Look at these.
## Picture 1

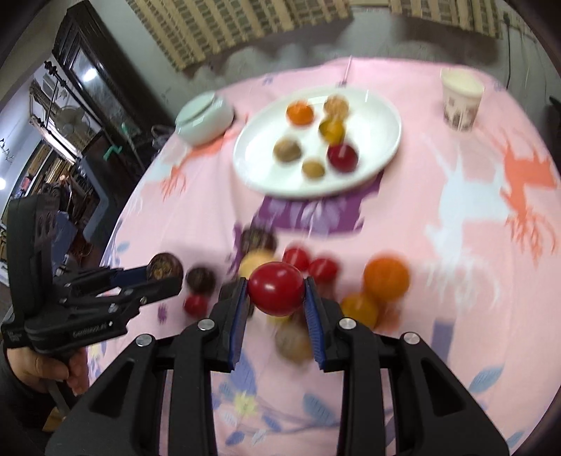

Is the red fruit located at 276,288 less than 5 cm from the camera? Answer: no
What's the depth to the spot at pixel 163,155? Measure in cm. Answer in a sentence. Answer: The estimated depth of the spot at pixel 163,155 from the camera is 48.2 cm.
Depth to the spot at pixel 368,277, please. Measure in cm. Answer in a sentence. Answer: Seen from the camera, the spot at pixel 368,277 lies at a depth of 17.4 cm.
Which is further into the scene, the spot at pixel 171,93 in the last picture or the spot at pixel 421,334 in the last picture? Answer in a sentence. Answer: Between the spot at pixel 171,93 in the last picture and the spot at pixel 421,334 in the last picture, the one lying at greater depth is the spot at pixel 171,93 in the last picture.
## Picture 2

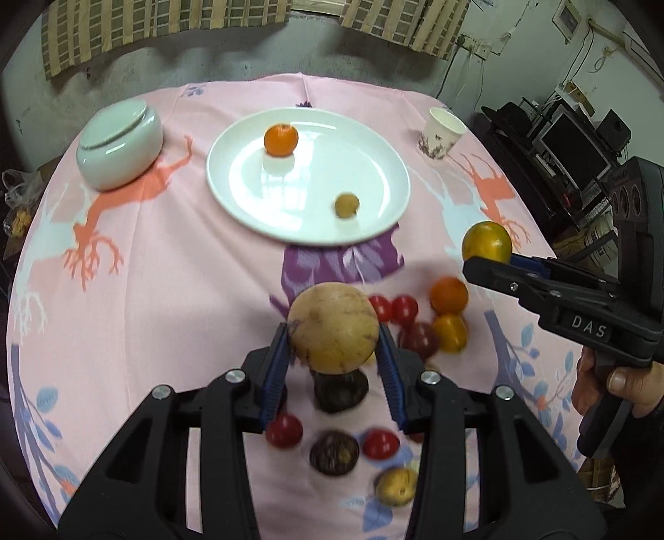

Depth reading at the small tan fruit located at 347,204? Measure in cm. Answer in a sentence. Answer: The camera's distance to the small tan fruit located at 347,204 comes out to 27.6 cm.
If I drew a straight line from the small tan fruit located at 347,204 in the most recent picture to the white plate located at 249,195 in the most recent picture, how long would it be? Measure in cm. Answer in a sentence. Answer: The direct distance between the small tan fruit located at 347,204 in the most recent picture and the white plate located at 249,195 in the most recent picture works out to 11.2 cm.
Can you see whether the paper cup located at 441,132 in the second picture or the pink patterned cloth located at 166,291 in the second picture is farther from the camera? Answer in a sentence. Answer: Depth comparison of the paper cup located at 441,132 in the second picture and the pink patterned cloth located at 166,291 in the second picture: the farther is the paper cup.
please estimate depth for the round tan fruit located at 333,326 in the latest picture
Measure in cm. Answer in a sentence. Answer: Seen from the camera, the round tan fruit located at 333,326 in the latest picture lies at a depth of 9.9 cm.
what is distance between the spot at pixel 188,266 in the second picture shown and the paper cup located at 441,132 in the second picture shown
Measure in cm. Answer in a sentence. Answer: As the crow flies, the spot at pixel 188,266 in the second picture shown to the paper cup located at 441,132 in the second picture shown is 40.1 cm.
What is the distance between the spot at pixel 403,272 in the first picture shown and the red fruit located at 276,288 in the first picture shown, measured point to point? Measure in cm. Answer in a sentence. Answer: The straight-line distance between the spot at pixel 403,272 in the first picture shown and the red fruit located at 276,288 in the first picture shown is 11.8 cm.
